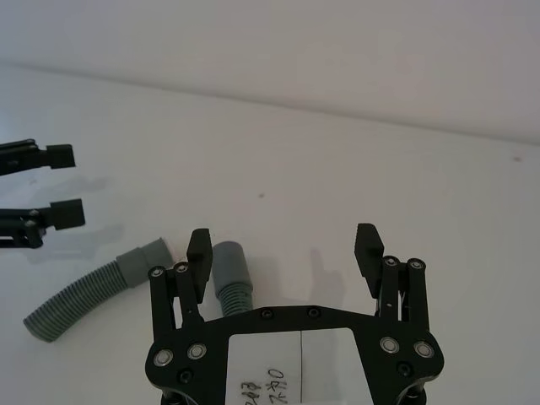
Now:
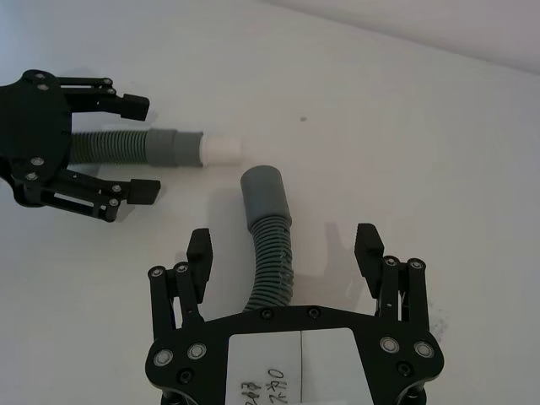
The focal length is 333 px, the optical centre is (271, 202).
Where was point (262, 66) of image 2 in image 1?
[219, 157]
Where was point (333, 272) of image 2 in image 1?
hidden
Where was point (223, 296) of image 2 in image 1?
hidden
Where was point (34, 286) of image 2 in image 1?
[20, 377]
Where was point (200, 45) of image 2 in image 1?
[166, 145]
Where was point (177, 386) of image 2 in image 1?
on the gripper
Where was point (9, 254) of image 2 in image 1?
out of view
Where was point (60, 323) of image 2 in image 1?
out of view
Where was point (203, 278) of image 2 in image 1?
on the gripper
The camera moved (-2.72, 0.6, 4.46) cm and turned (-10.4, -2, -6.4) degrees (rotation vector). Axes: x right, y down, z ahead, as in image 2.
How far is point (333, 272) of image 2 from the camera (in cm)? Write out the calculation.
In image 1: hidden, so can't triangulate
Depth by eye ≈ 19.2 cm
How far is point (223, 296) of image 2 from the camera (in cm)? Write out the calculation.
In image 1: hidden, so can't triangulate
Depth by eye ≈ 18.5 cm
